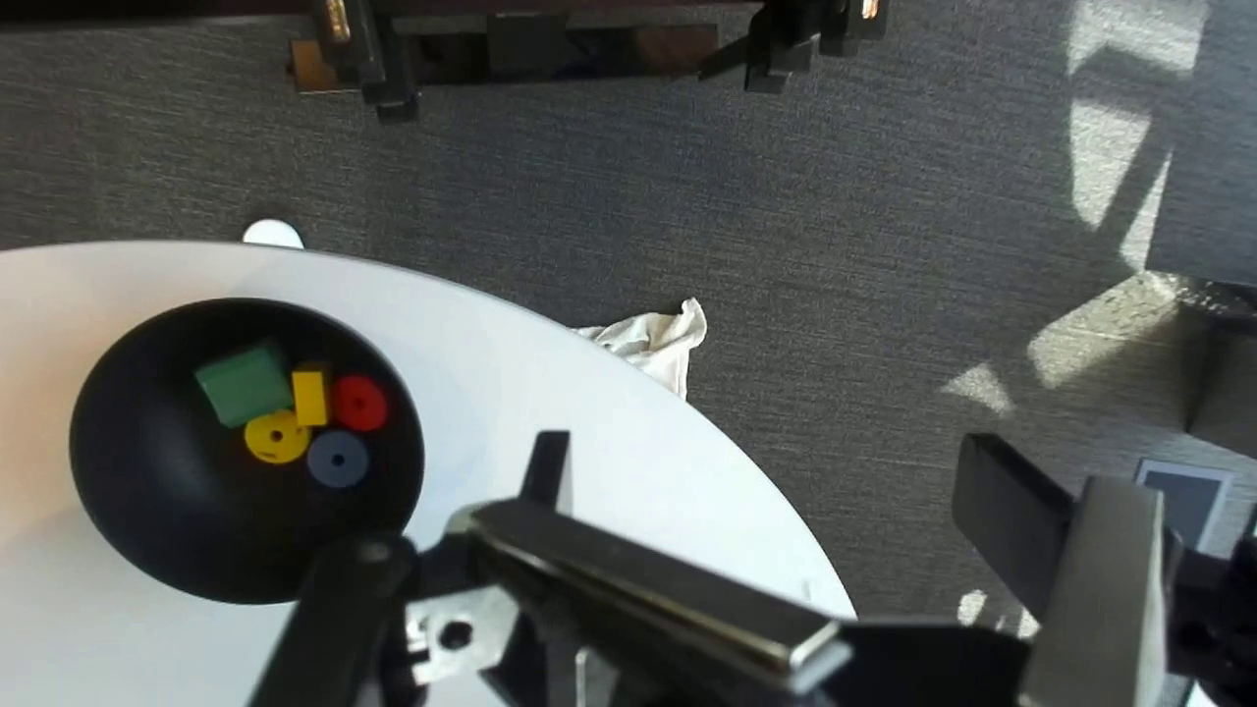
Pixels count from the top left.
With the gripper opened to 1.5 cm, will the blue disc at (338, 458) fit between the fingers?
no
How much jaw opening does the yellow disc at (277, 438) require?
To grasp the yellow disc at (277, 438), the gripper must open about 3.6 cm.
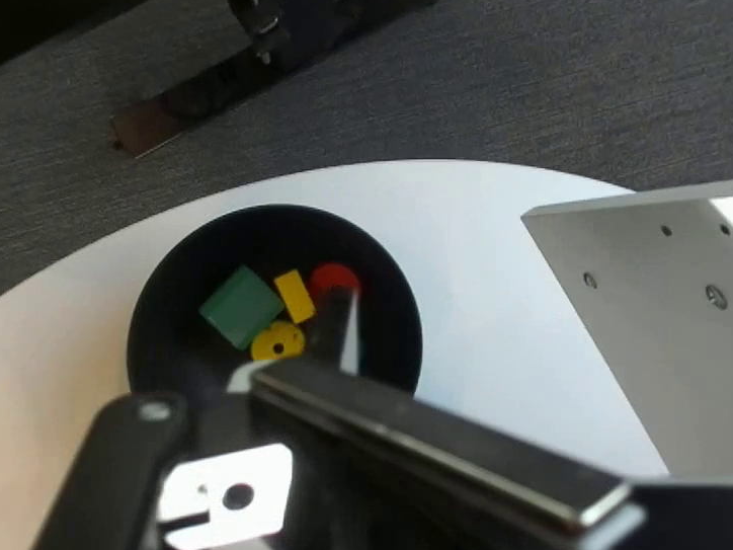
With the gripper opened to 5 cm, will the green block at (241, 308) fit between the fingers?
yes
